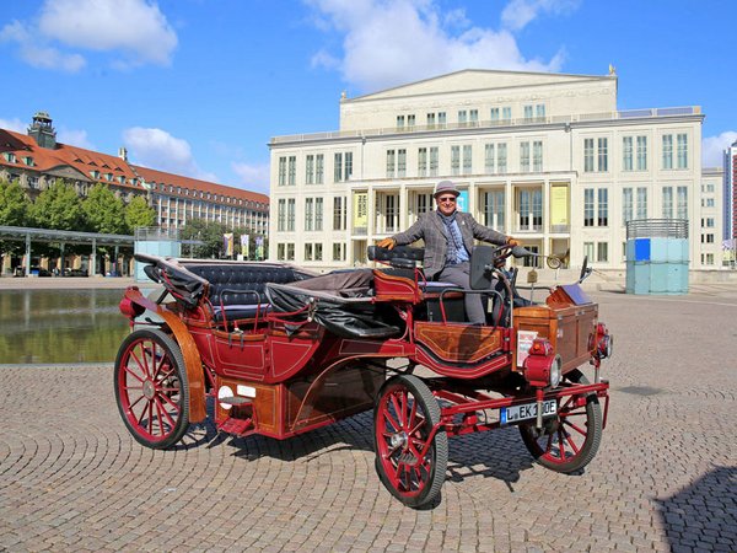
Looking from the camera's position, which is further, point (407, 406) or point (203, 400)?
point (203, 400)

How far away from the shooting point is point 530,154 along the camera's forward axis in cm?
6247

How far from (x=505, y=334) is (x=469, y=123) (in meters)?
65.2

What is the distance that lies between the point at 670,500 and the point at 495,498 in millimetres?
1204

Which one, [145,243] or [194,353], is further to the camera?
[145,243]

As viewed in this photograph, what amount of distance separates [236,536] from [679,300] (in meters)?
28.0

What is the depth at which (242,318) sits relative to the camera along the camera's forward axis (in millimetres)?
5266

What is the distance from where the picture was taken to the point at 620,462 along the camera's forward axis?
494 cm

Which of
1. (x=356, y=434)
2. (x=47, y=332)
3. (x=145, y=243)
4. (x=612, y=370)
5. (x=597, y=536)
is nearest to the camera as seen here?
(x=597, y=536)

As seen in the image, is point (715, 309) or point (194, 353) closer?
point (194, 353)

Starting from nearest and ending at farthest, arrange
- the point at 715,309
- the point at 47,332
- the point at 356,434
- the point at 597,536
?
the point at 597,536, the point at 356,434, the point at 47,332, the point at 715,309

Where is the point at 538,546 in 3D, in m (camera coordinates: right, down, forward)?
(0.98, 1.55, 3.41)

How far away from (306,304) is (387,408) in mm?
940

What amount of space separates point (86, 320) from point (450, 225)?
13.8 m

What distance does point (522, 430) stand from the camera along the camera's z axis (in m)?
5.02

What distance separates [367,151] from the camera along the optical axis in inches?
2724

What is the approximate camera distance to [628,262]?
33750 millimetres

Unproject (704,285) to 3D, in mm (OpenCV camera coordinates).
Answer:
(25320, 694, 44781)

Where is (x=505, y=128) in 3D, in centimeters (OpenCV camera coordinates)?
(1451, -1569, 6297)

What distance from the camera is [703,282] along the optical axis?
48562mm

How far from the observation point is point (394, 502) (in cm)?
406

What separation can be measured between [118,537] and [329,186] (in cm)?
6885

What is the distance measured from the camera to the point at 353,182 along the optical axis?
67375 millimetres
